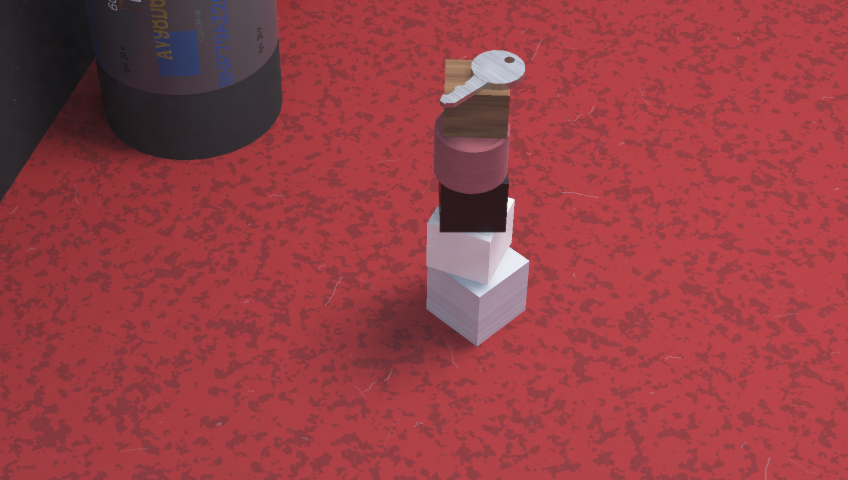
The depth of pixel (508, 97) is 57 cm.
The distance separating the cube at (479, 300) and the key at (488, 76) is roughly 10 cm.
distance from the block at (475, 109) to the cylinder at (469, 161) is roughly 2 cm
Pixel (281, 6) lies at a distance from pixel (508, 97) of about 28 cm.
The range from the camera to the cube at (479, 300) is 64 cm.
